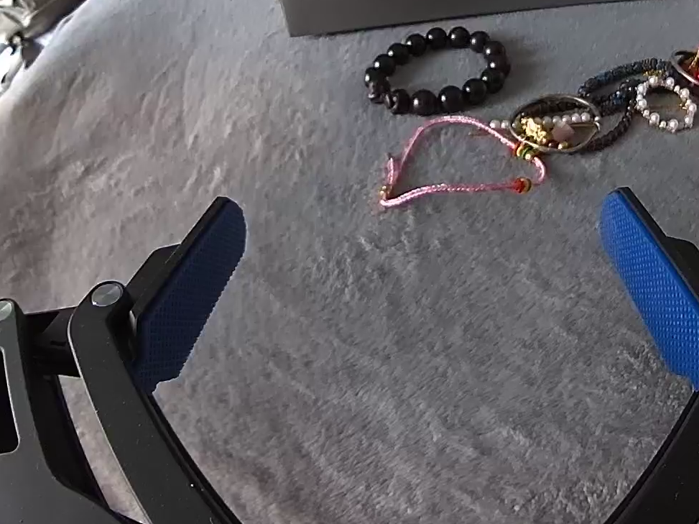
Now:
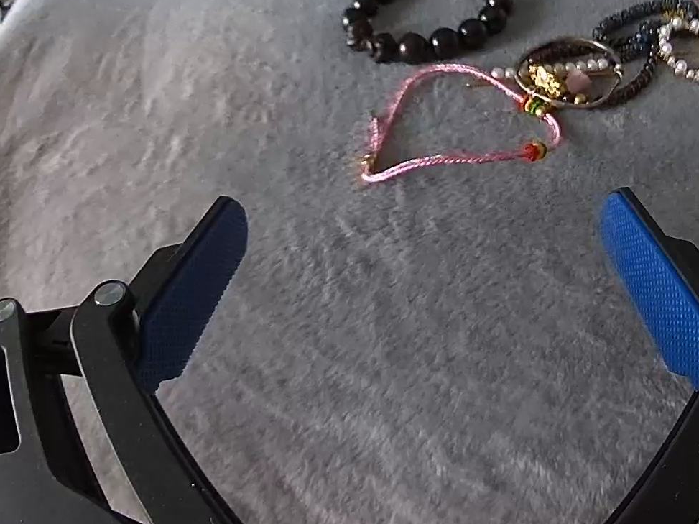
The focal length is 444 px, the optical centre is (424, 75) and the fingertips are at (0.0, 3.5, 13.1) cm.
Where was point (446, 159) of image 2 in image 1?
[449, 187]
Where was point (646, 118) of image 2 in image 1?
[620, 162]
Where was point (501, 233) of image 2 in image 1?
[493, 251]
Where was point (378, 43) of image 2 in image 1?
[395, 97]
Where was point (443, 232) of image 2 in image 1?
[445, 249]
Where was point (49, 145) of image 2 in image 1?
[95, 167]
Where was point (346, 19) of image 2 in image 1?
[367, 76]
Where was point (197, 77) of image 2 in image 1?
[236, 120]
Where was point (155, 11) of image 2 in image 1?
[193, 60]
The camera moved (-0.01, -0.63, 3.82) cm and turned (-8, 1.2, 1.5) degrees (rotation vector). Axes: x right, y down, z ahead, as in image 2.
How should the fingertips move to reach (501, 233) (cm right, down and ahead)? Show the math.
In image 1: (493, 251)
Lens distortion: small
Corrected for the turn = (493, 251) rotated by (8, -1.2, -1.5) degrees = (484, 181)
Disparity in y = 181 - 233 = -52 px
Pixels from centre = 181 - 75 = 106 px
Depth = (focal length · move down - pixels from centre · move ahead) / disparity = (444 · (-0.63) - 106 · 3.82) / (-52) = (-279.72 - 404.92) / (-52) = -684.64 / (-52) = 13.2 cm
Right of the camera ≈ 2.4 cm
Down from the camera ≈ 5.0 cm
Offset = (right, down, depth) - fingertips = (2.4, 5.0, 13.2) - (0.0, 3.5, 13.1) = (2.4, 1.5, 0.1) cm
Between the fingers? maybe
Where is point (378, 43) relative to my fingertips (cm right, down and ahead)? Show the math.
In image 1: (395, 97)
Lens distortion: small
Corrected for the turn = (395, 97) rotated by (8, -1.2, -1.5) degrees = (385, 36)
Disparity in x = 385 - 378 = 7 px, too small to triangulate
Depth ≈ 20.3 cm
Right of the camera = (x - centre x) · depth / focal length = (378 - 424) · 20.3 / 444 = -2.1 cm
Down from the camera = (y - centre y) · depth / focal length = (43 - 75) · 20.3 / 444 = -1.5 cm
Offset = (right, down, depth) - fingertips = (-2.1, -1.5, 20.3) - (0.0, 3.5, 13.1) = (-2.1, -5.0, 7.2) cm
Between the fingers? no
